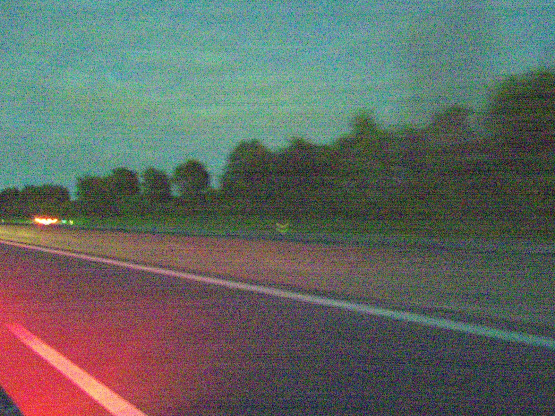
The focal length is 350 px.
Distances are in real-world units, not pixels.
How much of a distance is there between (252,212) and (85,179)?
48.1m

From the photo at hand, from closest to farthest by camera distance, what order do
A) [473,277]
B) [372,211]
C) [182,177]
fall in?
[473,277], [372,211], [182,177]

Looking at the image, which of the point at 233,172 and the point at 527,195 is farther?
the point at 233,172

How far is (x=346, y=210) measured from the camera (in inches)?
1290

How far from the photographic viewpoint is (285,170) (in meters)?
34.9

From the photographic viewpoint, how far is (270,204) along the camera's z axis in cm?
3883

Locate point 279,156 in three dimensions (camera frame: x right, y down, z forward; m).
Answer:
(0.20, -5.02, 34.87)

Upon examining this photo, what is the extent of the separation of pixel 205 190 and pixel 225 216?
6.16m

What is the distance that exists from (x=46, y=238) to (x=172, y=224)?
107ft

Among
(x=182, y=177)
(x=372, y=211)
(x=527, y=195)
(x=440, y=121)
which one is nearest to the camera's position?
(x=440, y=121)

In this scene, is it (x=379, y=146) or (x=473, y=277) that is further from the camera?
(x=379, y=146)

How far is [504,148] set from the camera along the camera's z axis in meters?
23.7

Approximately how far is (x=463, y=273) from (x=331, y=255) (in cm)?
210

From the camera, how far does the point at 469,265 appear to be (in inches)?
197

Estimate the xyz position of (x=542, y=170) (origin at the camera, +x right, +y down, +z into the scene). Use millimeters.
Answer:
(17456, -2402, 23837)

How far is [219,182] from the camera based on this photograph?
42.3m

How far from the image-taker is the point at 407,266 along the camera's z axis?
5.53 metres

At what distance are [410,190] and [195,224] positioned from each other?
2708 centimetres

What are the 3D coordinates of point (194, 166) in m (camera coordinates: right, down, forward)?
(-11.37, -5.55, 46.59)

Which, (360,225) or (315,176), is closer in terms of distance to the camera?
(360,225)

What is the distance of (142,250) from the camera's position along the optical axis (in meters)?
10.3

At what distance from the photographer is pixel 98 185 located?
208 ft

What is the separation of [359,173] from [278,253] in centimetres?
2682
